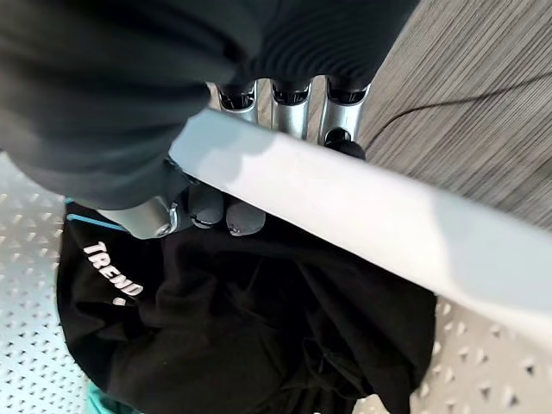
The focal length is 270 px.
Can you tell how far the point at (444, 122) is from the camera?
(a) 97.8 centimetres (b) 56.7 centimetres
(b)

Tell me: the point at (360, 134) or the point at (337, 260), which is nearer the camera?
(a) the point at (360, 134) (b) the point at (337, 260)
(b)

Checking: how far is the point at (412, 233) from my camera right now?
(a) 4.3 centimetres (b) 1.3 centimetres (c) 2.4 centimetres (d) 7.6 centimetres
(d)

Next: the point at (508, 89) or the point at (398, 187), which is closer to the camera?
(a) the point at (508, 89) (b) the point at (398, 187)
(b)

